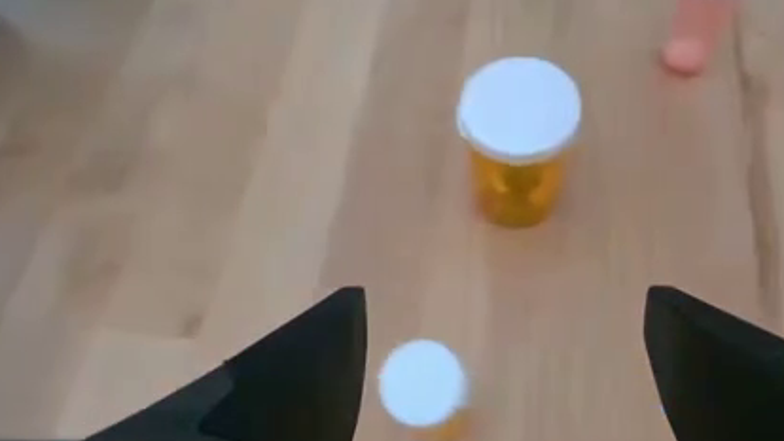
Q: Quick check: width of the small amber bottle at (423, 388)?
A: Approx. 0.027m
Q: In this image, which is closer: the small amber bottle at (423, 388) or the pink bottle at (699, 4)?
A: The small amber bottle
